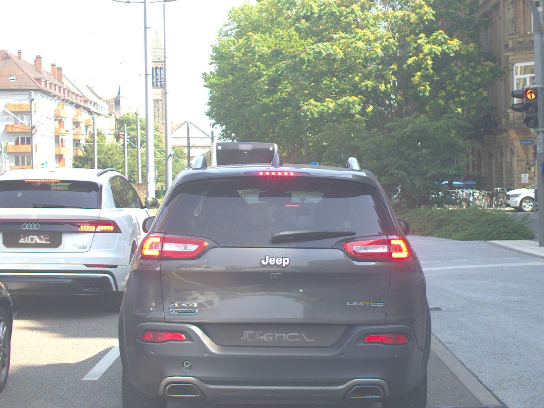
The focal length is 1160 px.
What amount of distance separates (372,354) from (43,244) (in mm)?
6996

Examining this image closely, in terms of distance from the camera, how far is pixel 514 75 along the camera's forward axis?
215 feet

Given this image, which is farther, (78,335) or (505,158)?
(505,158)

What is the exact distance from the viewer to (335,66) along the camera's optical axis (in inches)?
2571

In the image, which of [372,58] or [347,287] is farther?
[372,58]

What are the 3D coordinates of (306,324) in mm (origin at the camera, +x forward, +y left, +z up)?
(6349, -187, -650)

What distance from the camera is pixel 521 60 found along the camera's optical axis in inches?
2406

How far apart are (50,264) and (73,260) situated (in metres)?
0.25

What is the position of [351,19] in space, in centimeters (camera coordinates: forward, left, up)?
(6352, -431, 1001)

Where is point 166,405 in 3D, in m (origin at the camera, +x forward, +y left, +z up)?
(6.85, 0.62, -1.18)

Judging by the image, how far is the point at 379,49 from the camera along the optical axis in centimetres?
7382

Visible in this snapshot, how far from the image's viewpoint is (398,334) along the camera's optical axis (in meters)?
6.38

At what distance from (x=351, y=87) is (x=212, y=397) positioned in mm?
58972

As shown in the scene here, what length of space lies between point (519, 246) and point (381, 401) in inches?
713

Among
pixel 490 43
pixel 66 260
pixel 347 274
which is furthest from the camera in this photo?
pixel 490 43

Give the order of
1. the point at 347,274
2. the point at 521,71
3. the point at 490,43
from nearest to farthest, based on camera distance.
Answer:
the point at 347,274, the point at 521,71, the point at 490,43

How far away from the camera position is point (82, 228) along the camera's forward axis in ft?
41.2

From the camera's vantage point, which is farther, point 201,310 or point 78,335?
point 78,335

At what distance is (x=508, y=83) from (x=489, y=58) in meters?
7.13

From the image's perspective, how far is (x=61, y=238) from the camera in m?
12.6

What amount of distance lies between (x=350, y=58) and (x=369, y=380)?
56569 millimetres

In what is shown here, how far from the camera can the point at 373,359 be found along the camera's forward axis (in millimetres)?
6306

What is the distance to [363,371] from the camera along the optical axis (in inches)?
248
